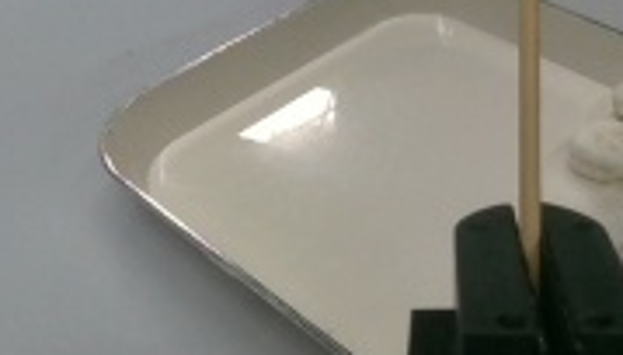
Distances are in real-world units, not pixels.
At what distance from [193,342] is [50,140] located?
0.334ft

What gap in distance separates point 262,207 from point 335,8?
9.1 cm

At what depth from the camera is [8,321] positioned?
0.675 ft

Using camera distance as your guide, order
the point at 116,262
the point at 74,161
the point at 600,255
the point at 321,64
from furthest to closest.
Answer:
the point at 321,64 > the point at 74,161 > the point at 116,262 > the point at 600,255

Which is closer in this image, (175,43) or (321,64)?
(321,64)

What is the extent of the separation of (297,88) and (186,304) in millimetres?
94

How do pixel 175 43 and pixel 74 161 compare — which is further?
pixel 175 43

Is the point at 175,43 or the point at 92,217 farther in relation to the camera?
the point at 175,43

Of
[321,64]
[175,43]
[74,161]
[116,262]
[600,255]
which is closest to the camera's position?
[600,255]

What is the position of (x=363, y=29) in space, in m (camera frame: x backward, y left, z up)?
(-0.286, -0.021, 0.055)

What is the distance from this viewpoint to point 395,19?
0.956 feet

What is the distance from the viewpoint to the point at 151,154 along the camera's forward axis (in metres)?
0.242

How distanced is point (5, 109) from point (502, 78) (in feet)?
0.555

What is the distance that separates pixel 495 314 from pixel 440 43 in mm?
212

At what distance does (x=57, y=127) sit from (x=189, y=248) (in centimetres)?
7.8

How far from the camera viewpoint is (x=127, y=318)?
20.1 centimetres

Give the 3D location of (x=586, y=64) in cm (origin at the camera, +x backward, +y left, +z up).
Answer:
(-25.1, -9.5, 3.9)

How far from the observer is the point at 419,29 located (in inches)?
11.27

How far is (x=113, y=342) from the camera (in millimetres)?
196

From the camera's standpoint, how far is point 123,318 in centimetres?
20.2

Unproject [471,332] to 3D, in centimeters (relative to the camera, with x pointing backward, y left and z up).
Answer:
(-7.6, -1.7, -1.6)

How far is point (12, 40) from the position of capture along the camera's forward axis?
31.3 cm

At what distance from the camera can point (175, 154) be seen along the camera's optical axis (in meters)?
0.246
